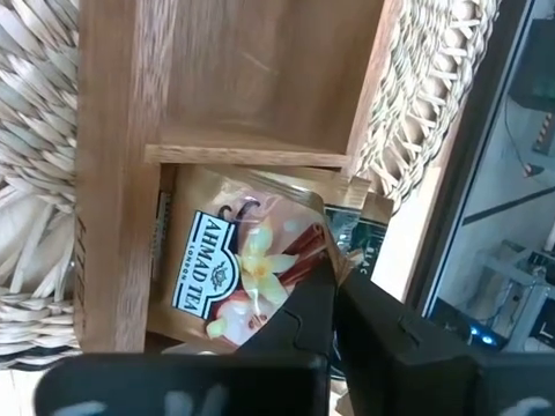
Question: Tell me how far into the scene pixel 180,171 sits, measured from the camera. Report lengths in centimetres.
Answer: Close to 10.9cm.

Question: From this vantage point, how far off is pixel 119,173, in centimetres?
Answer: Roughly 8.7cm from the viewpoint.

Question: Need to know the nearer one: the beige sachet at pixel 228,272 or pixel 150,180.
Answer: Pixel 150,180 is the nearer one.

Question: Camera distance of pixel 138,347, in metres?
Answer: Estimated at 0.108m.

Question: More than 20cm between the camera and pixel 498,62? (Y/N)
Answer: Y

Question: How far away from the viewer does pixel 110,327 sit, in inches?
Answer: 4.2in from the camera.

